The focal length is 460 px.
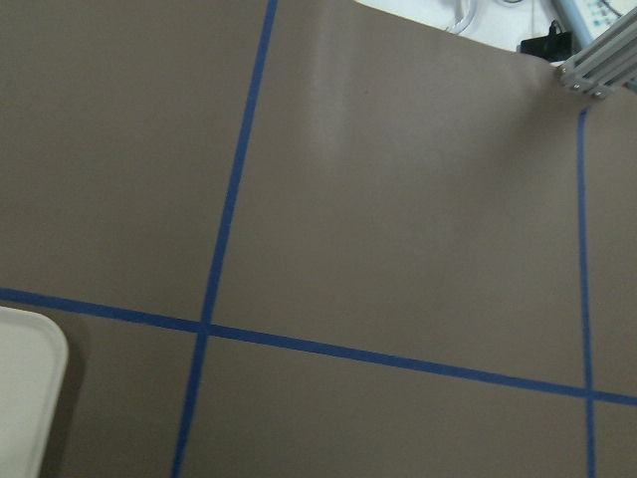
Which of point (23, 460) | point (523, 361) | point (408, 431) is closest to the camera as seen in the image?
point (23, 460)

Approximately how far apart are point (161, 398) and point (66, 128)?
10.26 inches

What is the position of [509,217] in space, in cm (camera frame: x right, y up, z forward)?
(21.6, 2.6, 52.2)

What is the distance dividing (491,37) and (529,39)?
5.8cm

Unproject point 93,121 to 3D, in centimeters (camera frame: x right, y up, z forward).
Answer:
(-21.2, 11.2, 43.5)

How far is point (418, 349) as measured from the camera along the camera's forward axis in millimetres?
459

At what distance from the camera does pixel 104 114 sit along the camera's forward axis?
1.440ft

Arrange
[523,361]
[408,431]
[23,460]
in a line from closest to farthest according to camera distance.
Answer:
[23,460] → [408,431] → [523,361]

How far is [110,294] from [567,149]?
1.768ft

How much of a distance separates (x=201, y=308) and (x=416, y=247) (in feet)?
0.74

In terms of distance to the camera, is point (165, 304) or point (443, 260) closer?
point (165, 304)

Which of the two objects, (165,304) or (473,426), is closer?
(165,304)

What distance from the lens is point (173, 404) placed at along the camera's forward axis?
393mm

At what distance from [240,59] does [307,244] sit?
21.0cm

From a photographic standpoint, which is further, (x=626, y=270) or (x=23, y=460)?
(x=626, y=270)

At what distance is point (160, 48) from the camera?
0.47 meters

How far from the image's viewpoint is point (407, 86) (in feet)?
1.74

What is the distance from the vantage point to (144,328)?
0.40 m

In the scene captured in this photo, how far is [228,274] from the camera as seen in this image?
0.43 m

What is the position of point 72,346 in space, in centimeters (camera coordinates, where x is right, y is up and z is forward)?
(-20.6, -8.8, 38.5)

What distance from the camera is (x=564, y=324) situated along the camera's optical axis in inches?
19.95

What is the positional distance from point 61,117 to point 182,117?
0.357ft

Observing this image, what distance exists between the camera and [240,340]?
420 mm
